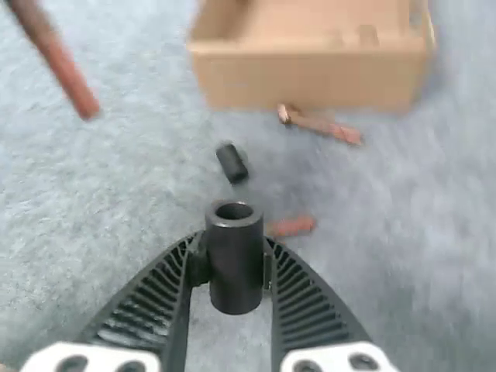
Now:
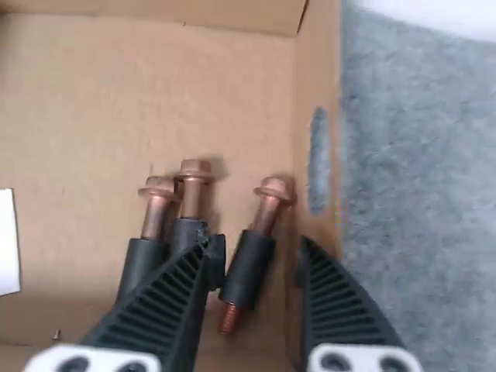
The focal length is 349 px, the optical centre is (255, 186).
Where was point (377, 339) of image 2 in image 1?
on the gripper
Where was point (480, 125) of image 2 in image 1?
out of view
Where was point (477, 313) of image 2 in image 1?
out of view
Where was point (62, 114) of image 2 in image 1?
[286, 34]
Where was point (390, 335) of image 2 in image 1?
on the gripper
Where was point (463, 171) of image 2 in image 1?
out of view
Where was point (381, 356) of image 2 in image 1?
on the gripper
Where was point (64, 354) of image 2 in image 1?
on the gripper
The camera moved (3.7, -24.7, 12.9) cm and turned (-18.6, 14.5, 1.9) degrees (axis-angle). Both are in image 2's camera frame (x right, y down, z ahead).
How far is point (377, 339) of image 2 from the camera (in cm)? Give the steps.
Match in image 1: it moves with the camera, so can't triangulate
Depth ≈ 8.2 cm
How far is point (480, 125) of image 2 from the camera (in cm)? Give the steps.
Match in image 1: out of view, so can't triangulate
Depth ≈ 20.5 cm
